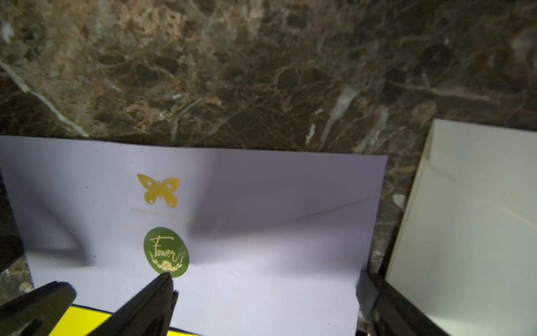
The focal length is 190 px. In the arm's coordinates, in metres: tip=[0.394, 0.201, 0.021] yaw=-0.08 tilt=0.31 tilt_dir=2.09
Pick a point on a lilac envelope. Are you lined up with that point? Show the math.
Lilac envelope: at (271, 217)
Where the gripper would land: (269, 267)
Offset right in the picture ≈ 0.001 m
Offset up in the picture ≈ 0.027 m
Picture right, in the arm's axes = (cos(yaw), sin(yaw)) = (cos(-0.08), sin(-0.08)) = (0.997, -0.080)
Picture up, in the arm's axes = (-sin(yaw), cos(yaw)) = (0.080, 0.997)
Move = offset right × picture right + offset up × picture up = 0.001 × (0.997, -0.080) + 0.027 × (0.080, 0.997) = (0.003, 0.027) m
New position = tip + move = (0.394, 0.201) + (0.003, 0.027) = (0.397, 0.228) m
Distance to move = √(0.003² + 0.027²) = 0.027 m
Lined up (within 0.02 m)? 0.027 ≥ 0.02, so no
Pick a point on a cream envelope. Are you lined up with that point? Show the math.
Cream envelope: at (463, 267)
Where the gripper would land: (269, 267)
Offset right in the picture ≈ 0.090 m
Offset up in the picture ≈ 0.010 m
Picture right, in the arm's axes = (cos(yaw), sin(yaw)) = (cos(-0.08), sin(-0.08)) = (0.997, -0.080)
Picture up, in the arm's axes = (-sin(yaw), cos(yaw)) = (0.080, 0.997)
Move = offset right × picture right + offset up × picture up = 0.090 × (0.997, -0.080) + 0.010 × (0.080, 0.997) = (0.091, 0.003) m
New position = tip + move = (0.394, 0.201) + (0.091, 0.003) = (0.485, 0.204) m
Distance to move = √(0.091² + 0.003²) = 0.091 m
Lined up (within 0.02 m)? 0.091 ≥ 0.02, so no
